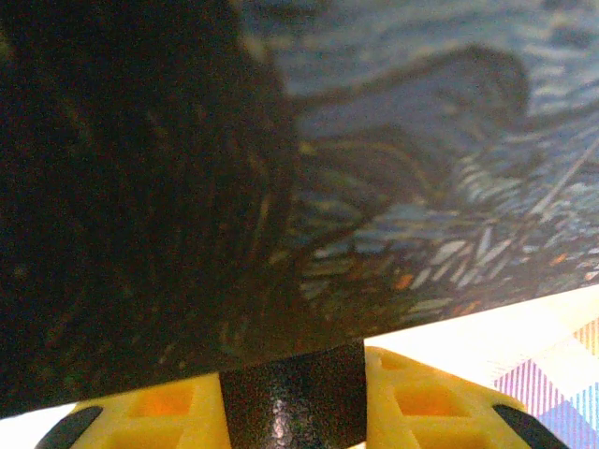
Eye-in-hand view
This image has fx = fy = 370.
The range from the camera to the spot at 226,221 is 39 mm.
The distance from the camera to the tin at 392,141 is 39 mm.
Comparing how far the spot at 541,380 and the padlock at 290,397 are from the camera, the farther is the spot at 541,380.
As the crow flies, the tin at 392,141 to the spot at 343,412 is 56 mm.
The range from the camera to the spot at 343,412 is 71 mm.
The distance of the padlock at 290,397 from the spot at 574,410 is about 802 mm.
